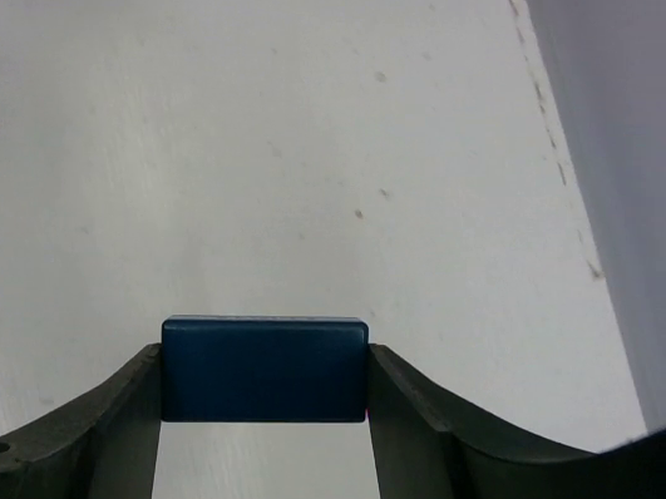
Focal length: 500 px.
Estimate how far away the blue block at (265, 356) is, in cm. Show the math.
True span ~ 3.0 cm
Edge pixels: (265, 317), (265, 420)
Span in pixels = 420 - 317 = 103 px
Depth = focal length * true span / span in pixels = 500 * 3.0 / 103 = 14.6 cm
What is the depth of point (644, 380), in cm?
39.8
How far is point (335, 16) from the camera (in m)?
0.36
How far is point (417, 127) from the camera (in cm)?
36.6
